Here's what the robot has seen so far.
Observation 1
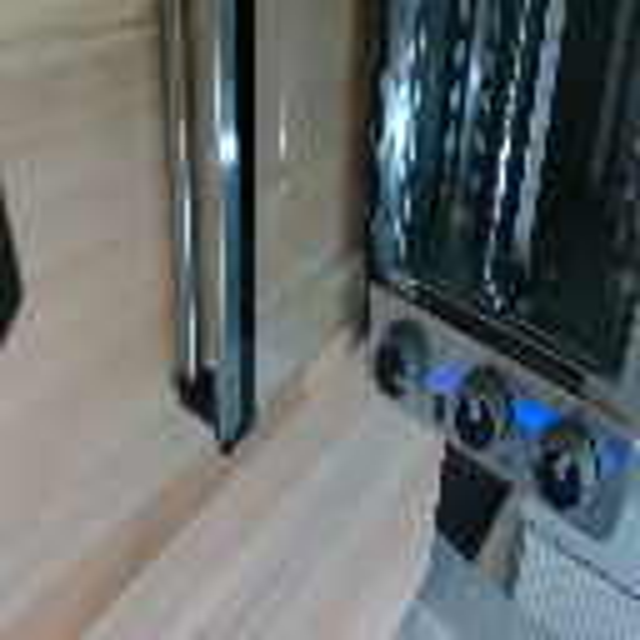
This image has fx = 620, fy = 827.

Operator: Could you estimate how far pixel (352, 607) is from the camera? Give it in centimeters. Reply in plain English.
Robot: Pixel (352, 607) sits 65.1 cm from the camera.
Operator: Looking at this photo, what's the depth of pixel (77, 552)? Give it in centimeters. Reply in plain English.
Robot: The picture puts pixel (77, 552) at a depth of 31.9 cm.
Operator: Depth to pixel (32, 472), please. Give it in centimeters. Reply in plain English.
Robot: Pixel (32, 472) appears at a camera distance of 28.7 cm.
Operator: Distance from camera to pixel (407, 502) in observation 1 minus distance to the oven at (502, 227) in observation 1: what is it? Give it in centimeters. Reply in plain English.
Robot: The camera's distance to pixel (407, 502) in observation 1 is greater than its distance to the oven at (502, 227) in observation 1 by 30.5 cm.
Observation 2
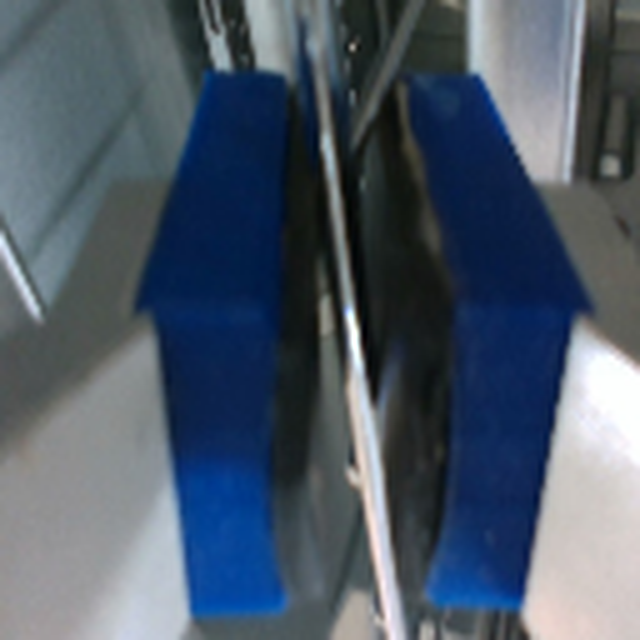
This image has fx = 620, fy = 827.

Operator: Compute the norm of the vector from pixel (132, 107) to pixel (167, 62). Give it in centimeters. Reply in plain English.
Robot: The distance from pixel (132, 107) to pixel (167, 62) is 1.6 cm.
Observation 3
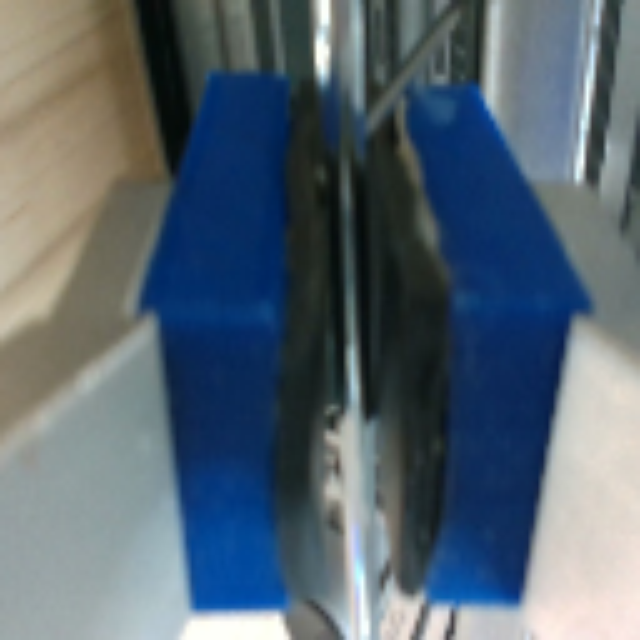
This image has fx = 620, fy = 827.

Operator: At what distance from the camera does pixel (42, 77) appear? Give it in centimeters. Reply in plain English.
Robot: Seen from the camera, pixel (42, 77) lies at a depth of 14.5 cm.
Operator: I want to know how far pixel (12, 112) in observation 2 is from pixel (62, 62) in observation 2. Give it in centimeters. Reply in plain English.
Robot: The direct distance between pixel (12, 112) in observation 2 and pixel (62, 62) in observation 2 works out to 1.5 cm.
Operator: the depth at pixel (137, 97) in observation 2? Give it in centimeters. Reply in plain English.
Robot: Looking through the camera, pixel (137, 97) in observation 2 is about 14.8 cm away.
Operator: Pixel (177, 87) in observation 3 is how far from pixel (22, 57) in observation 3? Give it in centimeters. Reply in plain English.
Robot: In the real scene, pixel (22, 57) in observation 3 and pixel (177, 87) in observation 3 are separated by 3.7 cm, point to point.
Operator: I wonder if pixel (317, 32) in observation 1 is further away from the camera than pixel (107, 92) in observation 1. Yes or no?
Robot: yes
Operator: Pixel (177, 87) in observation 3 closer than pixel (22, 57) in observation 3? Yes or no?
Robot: no
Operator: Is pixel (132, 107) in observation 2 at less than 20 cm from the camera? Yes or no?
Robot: yes
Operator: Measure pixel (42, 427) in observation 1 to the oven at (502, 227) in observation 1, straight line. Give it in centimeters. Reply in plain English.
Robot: In the real scene, pixel (42, 427) in observation 1 and the oven at (502, 227) in observation 1 are separated by 29.6 cm, point to point.
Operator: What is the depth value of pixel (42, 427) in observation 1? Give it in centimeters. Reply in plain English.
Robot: From the lens, pixel (42, 427) in observation 1 is about 28.6 cm away.
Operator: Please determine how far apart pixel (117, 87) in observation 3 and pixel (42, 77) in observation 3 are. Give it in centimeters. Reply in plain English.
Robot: The estimated distance from pixel (42, 77) in observation 3 to pixel (117, 87) in observation 3 is 2.2 cm.
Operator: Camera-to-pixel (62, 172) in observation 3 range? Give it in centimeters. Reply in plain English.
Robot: The camera sees pixel (62, 172) in observation 3 at a depth of 15.4 cm.
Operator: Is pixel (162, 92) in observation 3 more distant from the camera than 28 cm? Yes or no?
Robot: no
